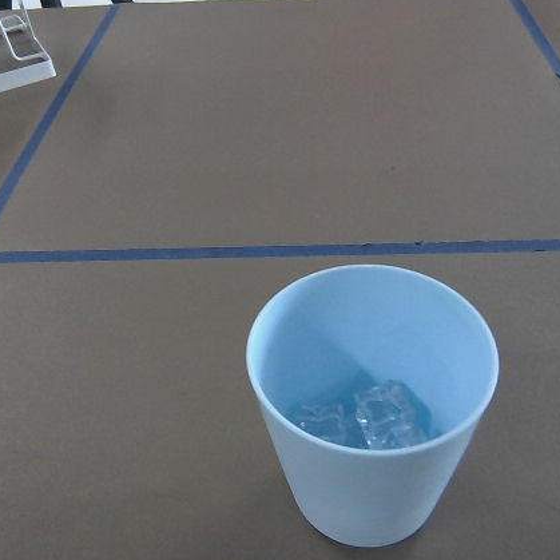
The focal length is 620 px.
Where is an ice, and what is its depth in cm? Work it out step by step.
Location: (388, 417)
Edges: (361, 427), (416, 407)
Size in the image = √((416 − 361)² + (427 − 407)²) = 59 px
True size ≈ 2.2 cm
Depth = focal length × true size / size in the image = 620 × 2.2 / 59 = 23.1 cm
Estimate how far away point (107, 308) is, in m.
0.334
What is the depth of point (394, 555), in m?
0.232
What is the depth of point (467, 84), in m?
0.483
